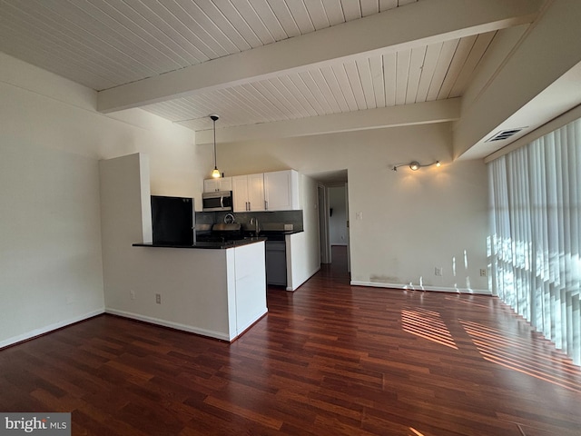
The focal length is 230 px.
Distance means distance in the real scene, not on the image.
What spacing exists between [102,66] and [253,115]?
2.00 metres

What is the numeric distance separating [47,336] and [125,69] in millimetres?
3177

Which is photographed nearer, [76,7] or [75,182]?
[76,7]

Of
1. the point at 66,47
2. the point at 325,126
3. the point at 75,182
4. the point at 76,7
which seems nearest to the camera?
the point at 76,7

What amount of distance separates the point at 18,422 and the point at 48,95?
3.21 m

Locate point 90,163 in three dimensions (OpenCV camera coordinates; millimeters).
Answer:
(-2714, -732, 3111)

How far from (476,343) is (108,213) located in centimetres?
462

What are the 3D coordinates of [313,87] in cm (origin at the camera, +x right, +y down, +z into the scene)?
(30, -170, 300)

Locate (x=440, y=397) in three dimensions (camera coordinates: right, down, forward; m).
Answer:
(1.06, 1.26, 1.62)

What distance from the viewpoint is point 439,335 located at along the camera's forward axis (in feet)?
7.92

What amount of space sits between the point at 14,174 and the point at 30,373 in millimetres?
2003

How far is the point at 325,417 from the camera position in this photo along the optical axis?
1.48 metres

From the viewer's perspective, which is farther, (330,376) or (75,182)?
(75,182)

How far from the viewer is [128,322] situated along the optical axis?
2938mm

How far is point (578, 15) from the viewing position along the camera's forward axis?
4.07ft

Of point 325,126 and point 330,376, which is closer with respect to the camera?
point 330,376

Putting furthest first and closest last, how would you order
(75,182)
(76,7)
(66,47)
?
1. (75,182)
2. (66,47)
3. (76,7)

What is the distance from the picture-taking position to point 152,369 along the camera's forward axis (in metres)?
1.99

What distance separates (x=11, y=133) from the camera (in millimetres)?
2443

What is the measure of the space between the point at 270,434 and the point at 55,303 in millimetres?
3074

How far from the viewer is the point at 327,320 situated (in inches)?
112

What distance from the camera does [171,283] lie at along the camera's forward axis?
2715 millimetres

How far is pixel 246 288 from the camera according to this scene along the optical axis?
2.71 metres
